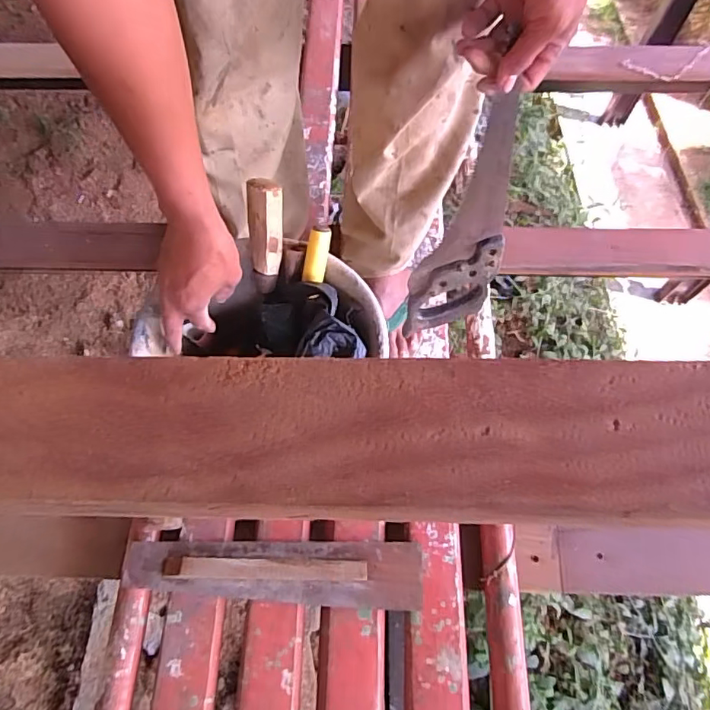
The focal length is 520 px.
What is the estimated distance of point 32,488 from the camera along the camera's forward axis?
0.451ft

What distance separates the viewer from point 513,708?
2.063 ft

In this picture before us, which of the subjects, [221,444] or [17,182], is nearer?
[221,444]

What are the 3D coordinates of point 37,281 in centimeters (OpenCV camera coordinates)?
(-125.4, -29.4, 202.2)

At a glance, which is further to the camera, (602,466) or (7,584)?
(7,584)

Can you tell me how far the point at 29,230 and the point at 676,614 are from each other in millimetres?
2312

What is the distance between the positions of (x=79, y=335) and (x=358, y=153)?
1682mm

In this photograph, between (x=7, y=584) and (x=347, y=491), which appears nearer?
(x=347, y=491)

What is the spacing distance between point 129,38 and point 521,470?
14.70 inches

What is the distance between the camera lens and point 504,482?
134mm

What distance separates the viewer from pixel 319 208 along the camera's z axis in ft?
3.04

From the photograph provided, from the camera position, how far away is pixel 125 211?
2.20 m

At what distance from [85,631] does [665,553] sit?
1.57 m

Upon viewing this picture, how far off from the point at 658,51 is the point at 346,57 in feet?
2.23

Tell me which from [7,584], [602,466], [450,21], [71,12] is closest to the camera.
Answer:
[602,466]

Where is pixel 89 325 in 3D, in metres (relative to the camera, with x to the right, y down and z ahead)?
(-1.020, -0.116, 1.976)

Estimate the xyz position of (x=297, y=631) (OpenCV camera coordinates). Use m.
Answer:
(-0.073, 0.342, 0.663)

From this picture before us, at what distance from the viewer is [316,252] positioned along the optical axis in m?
0.61

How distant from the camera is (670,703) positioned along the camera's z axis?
173.1cm

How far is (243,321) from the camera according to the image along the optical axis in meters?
0.72

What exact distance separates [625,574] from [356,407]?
0.75 meters

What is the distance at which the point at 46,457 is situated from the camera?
0.14 metres

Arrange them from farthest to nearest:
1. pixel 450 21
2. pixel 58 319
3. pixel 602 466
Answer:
pixel 58 319 → pixel 450 21 → pixel 602 466
